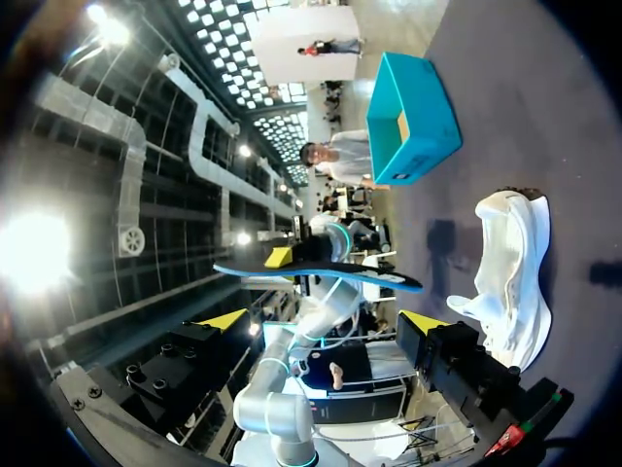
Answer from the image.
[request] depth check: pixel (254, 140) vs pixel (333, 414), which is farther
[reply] Pixel (254, 140).
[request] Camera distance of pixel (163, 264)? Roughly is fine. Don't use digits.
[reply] Three hundred fifty-eight centimetres.
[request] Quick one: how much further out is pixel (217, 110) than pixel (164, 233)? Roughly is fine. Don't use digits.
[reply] One hundred eleven centimetres.
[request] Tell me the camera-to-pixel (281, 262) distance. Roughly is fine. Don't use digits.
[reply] Twenty-four centimetres.
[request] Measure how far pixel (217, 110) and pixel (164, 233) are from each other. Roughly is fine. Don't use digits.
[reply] Four hundred one centimetres.
